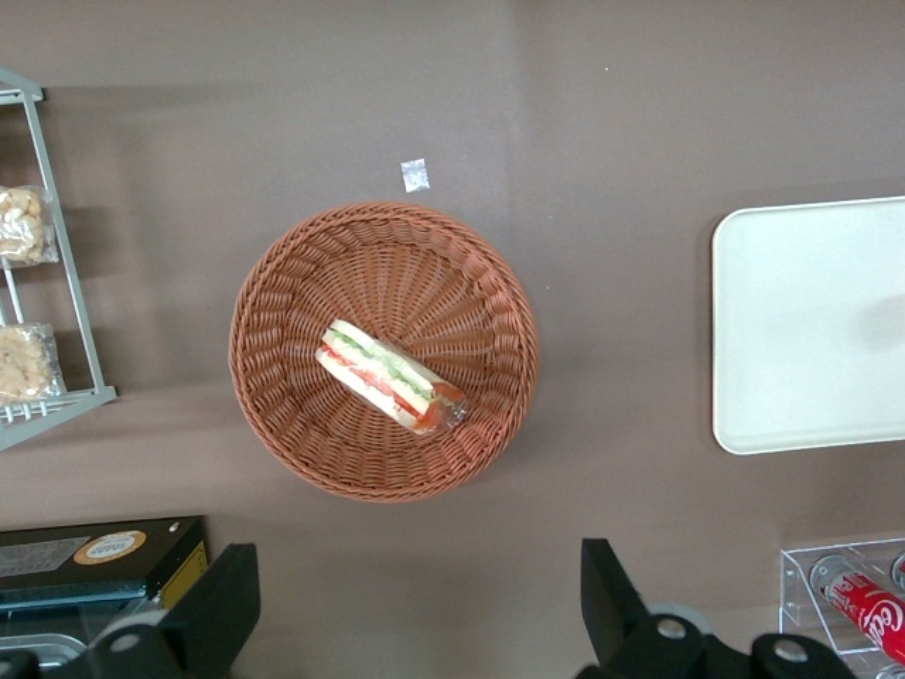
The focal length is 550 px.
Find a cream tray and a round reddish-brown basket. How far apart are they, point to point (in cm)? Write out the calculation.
Cream tray: pixel (808, 327), depth ~ 58.2 cm
Round reddish-brown basket: pixel (395, 262), depth ~ 55.1 cm
Gap across the image ~ 44.2 cm
Depth gap = 58.2 - 55.1 = 3.1 cm
Total distance = sqrt(gap across the image**2 + depth gap**2) = sqrt(44.2**2 + 3.1**2) = 44.3 cm
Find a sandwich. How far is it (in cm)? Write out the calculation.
Location: (389, 378)
Opposite edges: (374, 405), (407, 355)
Span in pixels = sqrt((407 - 374)**2 + (405 - 355)**2) = 60 px
Real span ~ 5.4 cm
Depth = focal length * real span / span in pixels = 550 * 5.4 / 60 = 49.5 cm
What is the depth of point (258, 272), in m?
0.509
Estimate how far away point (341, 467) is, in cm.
56.1
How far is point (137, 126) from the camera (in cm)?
53.5
